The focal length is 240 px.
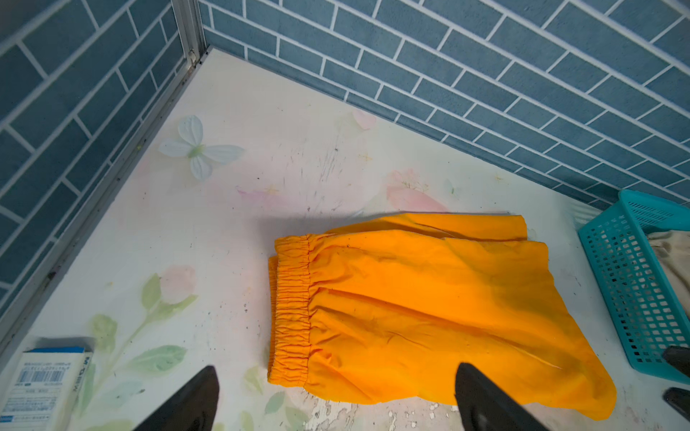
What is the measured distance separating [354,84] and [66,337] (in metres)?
0.554

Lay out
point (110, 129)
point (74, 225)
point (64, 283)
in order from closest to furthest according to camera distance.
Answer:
1. point (64, 283)
2. point (74, 225)
3. point (110, 129)

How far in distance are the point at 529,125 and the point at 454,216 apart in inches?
10.46

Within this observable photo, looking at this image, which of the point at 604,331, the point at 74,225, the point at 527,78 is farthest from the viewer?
the point at 604,331

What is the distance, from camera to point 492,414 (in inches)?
2.83

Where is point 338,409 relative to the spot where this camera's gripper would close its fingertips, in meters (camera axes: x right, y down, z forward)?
(0.004, 0.156, 0.211)

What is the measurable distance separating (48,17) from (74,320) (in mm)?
311

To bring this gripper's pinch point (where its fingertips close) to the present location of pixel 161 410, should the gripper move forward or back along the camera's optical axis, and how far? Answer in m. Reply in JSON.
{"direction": "back", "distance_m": 0.024}

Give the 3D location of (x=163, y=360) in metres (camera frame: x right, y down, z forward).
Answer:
(-0.194, 0.132, 0.271)

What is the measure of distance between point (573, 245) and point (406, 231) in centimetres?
47.8

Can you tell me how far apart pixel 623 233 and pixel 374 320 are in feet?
1.861

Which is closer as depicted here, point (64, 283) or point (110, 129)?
point (64, 283)

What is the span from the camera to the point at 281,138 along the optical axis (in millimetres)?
435

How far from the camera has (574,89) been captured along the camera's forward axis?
1.446 ft

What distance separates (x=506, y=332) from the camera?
375 mm

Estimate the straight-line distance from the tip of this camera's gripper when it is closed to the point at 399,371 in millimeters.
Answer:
247

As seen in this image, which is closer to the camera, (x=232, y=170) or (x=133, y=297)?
(x=133, y=297)

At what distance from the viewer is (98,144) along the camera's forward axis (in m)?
0.352

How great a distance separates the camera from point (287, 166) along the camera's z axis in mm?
415

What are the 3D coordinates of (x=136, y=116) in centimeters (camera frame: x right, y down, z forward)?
(-33.1, -18.4, 40.2)

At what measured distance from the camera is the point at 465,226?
18.14 inches

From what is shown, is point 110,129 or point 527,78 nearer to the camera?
point 110,129

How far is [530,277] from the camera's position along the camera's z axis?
0.430 meters

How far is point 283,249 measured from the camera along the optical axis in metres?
0.310

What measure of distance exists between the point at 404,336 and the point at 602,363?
0.454 m

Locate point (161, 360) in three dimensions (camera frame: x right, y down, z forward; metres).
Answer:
(-0.196, 0.132, 0.270)

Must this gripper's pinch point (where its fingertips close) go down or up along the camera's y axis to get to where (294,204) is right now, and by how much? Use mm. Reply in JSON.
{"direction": "up", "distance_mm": 94}
